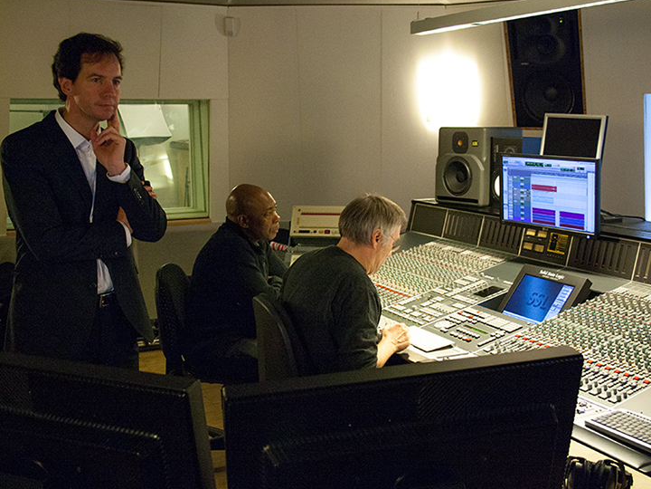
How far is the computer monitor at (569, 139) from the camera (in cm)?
305.3
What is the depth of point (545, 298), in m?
2.344
